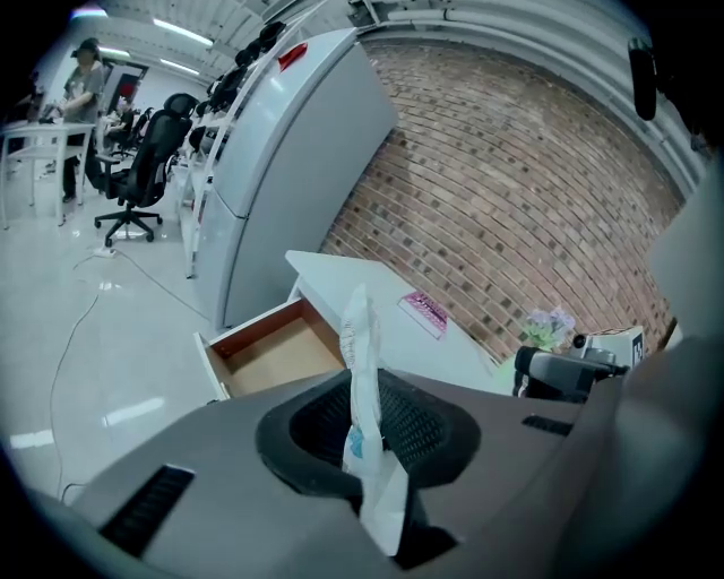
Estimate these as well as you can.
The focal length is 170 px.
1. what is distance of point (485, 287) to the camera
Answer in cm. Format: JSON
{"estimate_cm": 71.6}
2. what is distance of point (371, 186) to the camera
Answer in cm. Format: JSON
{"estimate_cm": 92.9}
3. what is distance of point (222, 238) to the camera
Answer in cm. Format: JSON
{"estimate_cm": 62.3}
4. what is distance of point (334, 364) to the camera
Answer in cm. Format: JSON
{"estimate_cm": 47.2}
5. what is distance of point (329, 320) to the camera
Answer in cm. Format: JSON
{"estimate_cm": 40.9}
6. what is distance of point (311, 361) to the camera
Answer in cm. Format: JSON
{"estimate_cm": 46.8}
